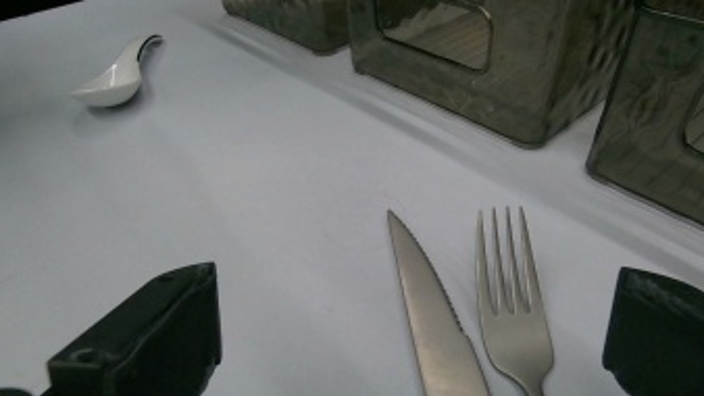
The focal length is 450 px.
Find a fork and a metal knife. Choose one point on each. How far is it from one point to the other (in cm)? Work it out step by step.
Fork: pixel (517, 322), depth ≈ 16.5 cm
Metal knife: pixel (440, 365), depth ≈ 15.7 cm
Offset across the image ≈ 3.3 cm
Depth offset = 16.5 - 15.7 = 0.8 cm
Straight-line distance = √(offset across the image² + depth offset²) = √(3.3² + 0.8²) = 3.4 cm
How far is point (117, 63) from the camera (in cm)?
33.1
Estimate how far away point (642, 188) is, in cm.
20.1
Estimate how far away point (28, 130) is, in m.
0.299
